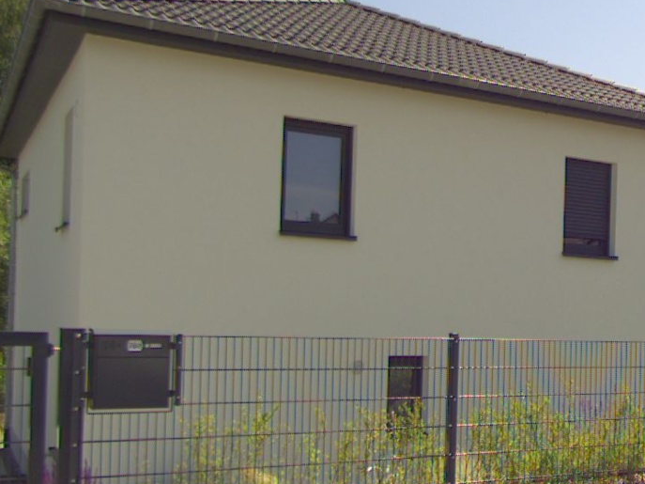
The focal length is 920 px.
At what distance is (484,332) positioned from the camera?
12.5 m

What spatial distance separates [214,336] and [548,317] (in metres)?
4.69

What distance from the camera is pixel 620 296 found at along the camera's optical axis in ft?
44.0

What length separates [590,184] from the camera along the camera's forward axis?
13.4 meters

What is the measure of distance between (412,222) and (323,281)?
4.60ft

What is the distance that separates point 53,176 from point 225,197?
8.88ft

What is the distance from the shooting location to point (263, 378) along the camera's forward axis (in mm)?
11515

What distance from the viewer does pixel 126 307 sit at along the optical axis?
11.0 m

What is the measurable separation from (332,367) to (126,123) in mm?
3591

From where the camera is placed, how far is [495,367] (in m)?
12.6

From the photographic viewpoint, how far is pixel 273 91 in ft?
38.4

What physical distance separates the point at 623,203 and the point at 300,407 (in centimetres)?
567

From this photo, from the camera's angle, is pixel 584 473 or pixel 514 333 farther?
pixel 514 333

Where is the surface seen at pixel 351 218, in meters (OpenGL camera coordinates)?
(0.40, 0.28, -11.97)

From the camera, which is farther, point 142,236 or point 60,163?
point 60,163

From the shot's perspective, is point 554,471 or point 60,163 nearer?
point 554,471

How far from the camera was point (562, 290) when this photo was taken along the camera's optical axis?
42.7ft

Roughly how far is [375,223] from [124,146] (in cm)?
303

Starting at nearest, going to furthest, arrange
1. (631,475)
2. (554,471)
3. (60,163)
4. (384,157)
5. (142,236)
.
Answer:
(554,471), (631,475), (142,236), (384,157), (60,163)

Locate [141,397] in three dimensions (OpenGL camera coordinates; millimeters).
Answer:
(-1018, -878, -5770)

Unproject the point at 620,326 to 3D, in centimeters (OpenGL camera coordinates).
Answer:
(443, -120, -1335)

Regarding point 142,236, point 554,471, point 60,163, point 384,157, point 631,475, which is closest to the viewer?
point 554,471

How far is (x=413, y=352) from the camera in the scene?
12.2m
